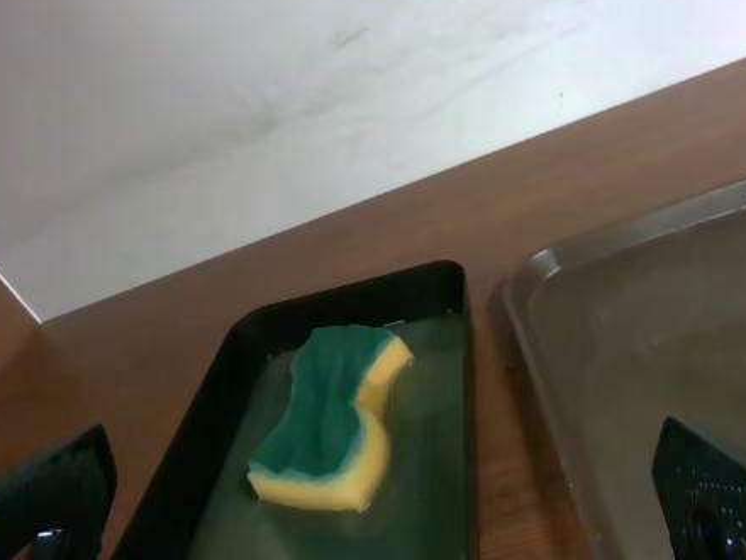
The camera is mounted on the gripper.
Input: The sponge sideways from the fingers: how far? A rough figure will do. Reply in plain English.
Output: About 4 centimetres left.
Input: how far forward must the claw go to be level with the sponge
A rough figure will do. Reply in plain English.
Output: 15 centimetres in the pointing direction.
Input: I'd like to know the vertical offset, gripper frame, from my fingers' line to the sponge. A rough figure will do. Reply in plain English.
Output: I'd say 16 centimetres down.
